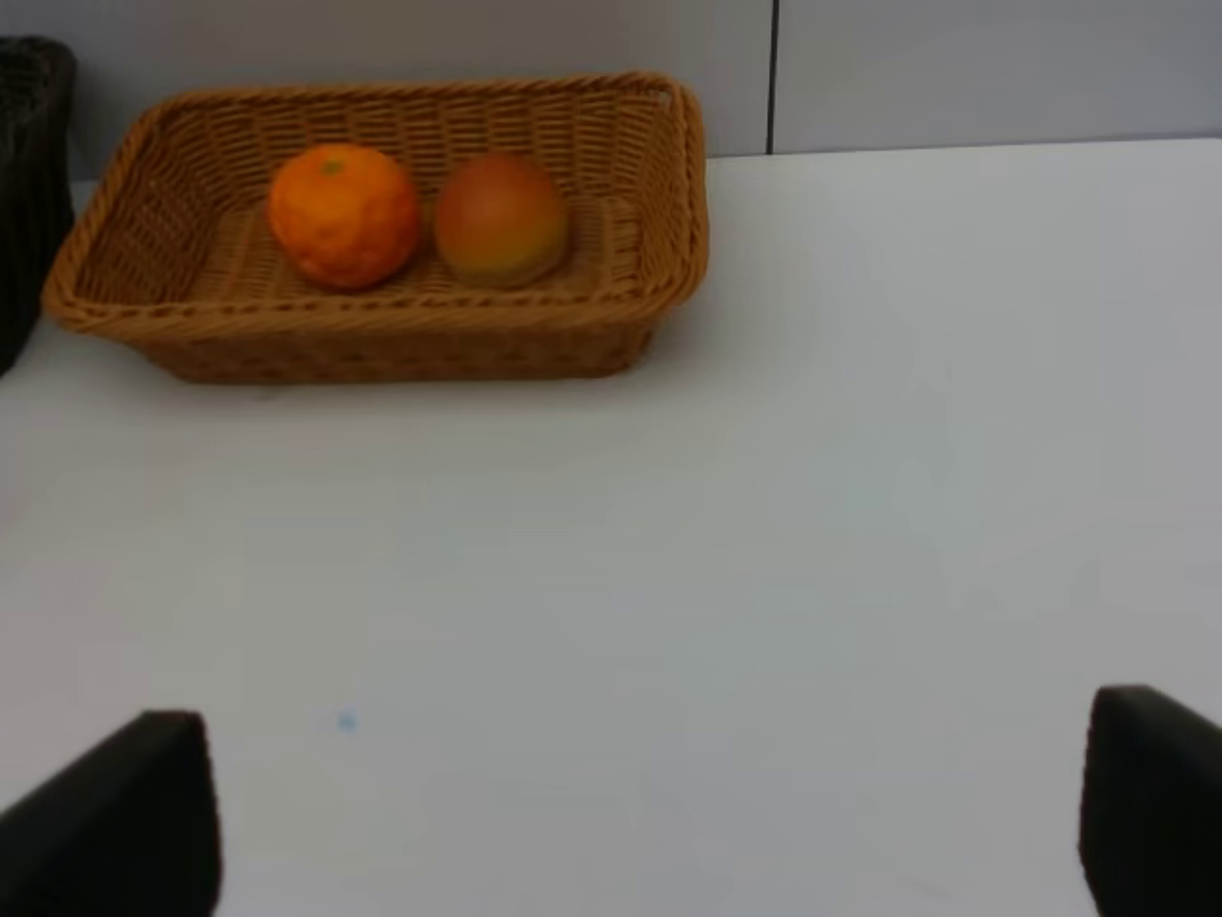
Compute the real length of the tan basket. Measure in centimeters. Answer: The true length of the tan basket, not its pixel size, is 30.0 cm.
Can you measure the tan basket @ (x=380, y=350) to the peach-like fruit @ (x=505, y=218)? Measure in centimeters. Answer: The tan basket and the peach-like fruit are 9.2 cm apart.
